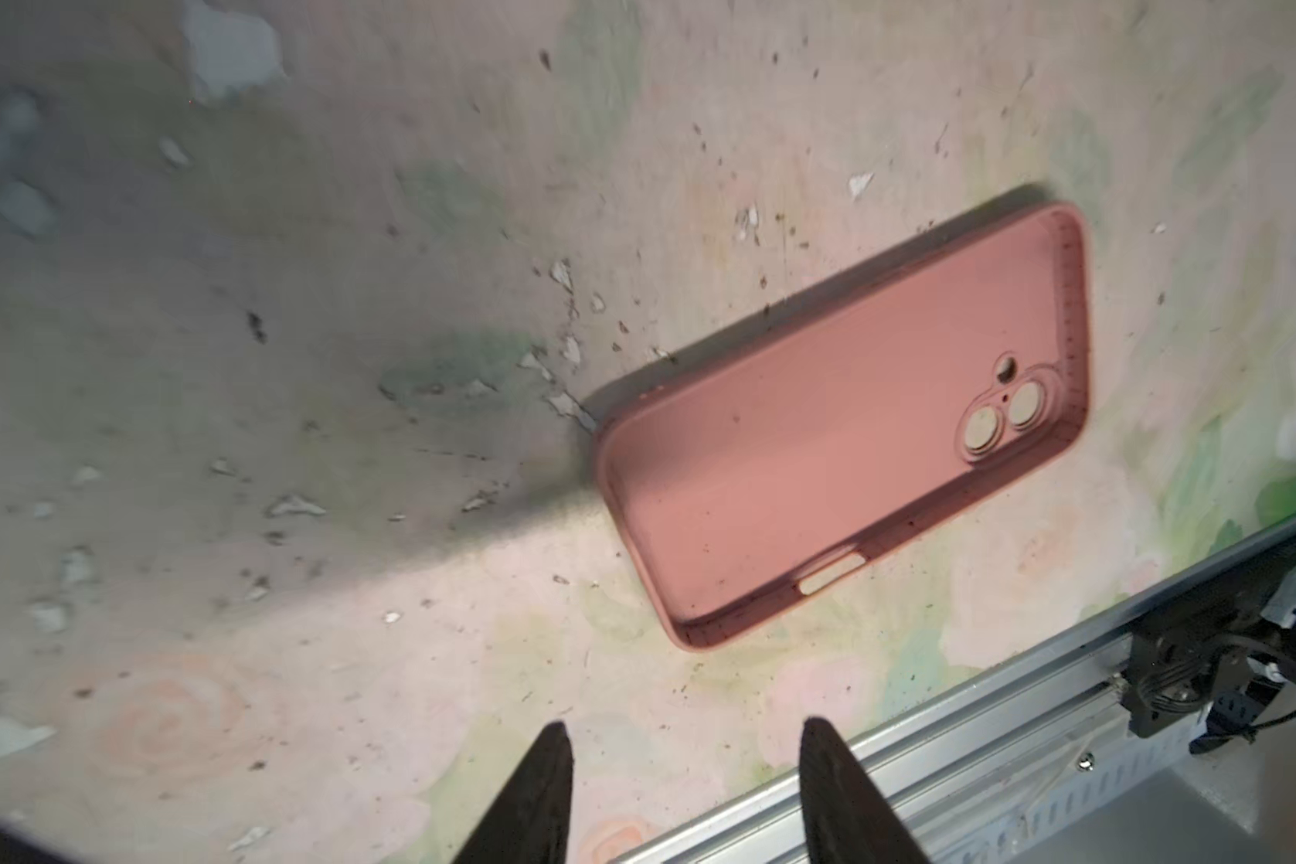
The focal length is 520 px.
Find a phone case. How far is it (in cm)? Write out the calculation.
Pixel: (772, 469)
Edge pixels: (627, 547), (1086, 313)
Apparent size = sqrt((1086 - 627)^2 + (547 - 313)^2) = 515 px
Physical size: about 15.5 cm
Distance from the camera = focal length * physical size / apparent size = 520 * 15.5 / 515 = 15.7 cm
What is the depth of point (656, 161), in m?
0.114
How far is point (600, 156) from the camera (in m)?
0.111
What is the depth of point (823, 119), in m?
0.122
